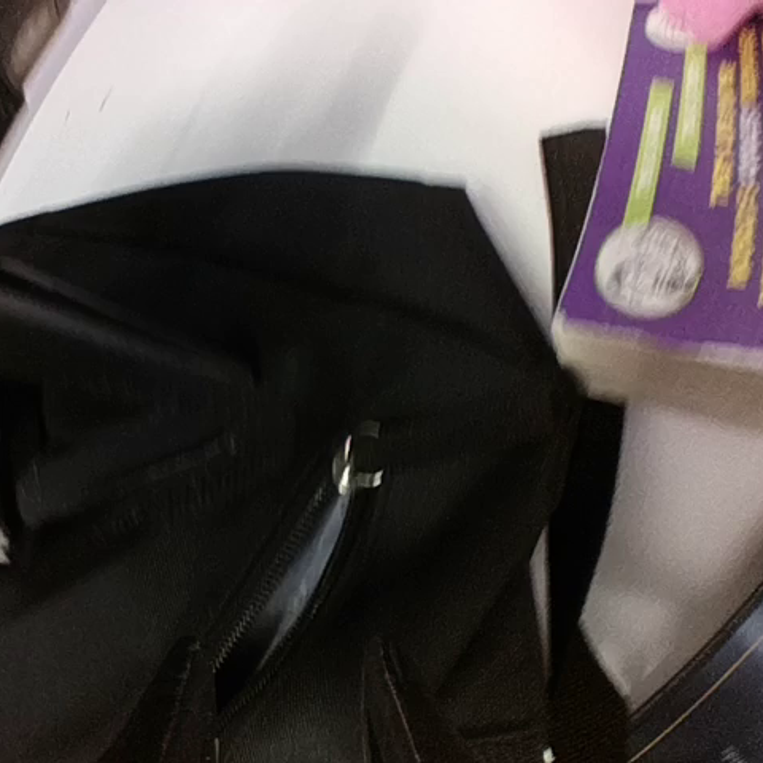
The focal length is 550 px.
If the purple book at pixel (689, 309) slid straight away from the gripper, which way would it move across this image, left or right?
right
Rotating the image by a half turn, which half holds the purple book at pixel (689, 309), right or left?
left
